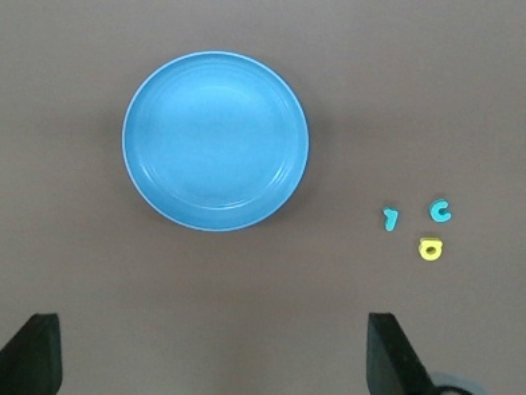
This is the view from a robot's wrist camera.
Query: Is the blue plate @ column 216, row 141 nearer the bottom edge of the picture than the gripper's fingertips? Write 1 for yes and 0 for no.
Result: 0.
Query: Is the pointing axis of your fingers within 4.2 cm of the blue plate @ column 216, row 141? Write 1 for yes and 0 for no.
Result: 1
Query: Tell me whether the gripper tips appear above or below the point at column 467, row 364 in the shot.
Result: Above.
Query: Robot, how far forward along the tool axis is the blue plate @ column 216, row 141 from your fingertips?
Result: 41.2 cm.
